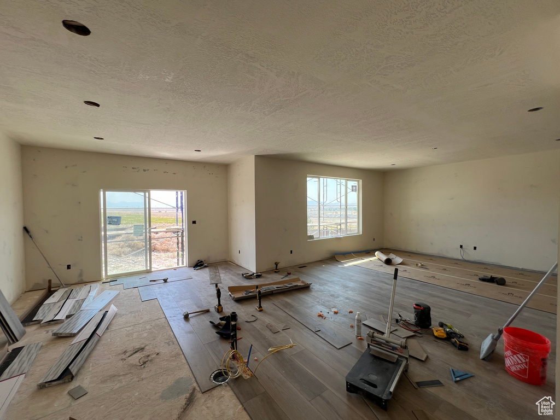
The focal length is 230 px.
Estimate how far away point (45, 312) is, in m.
3.324
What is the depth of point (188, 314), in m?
3.215
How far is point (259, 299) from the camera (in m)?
3.426
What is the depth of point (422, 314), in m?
2.895
